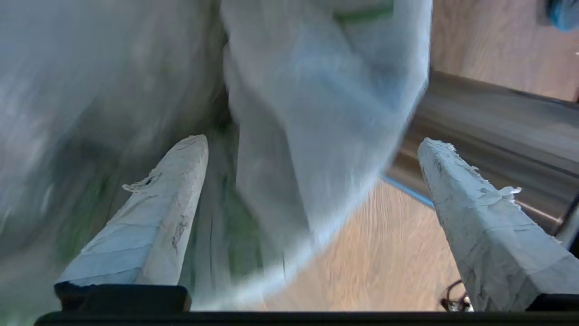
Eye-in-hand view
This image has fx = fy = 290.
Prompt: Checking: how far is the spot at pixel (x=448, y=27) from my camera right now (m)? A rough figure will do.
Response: 0.50 m

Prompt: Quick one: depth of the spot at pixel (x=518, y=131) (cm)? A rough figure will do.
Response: 37 cm

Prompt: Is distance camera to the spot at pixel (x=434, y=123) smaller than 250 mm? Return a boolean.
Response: false

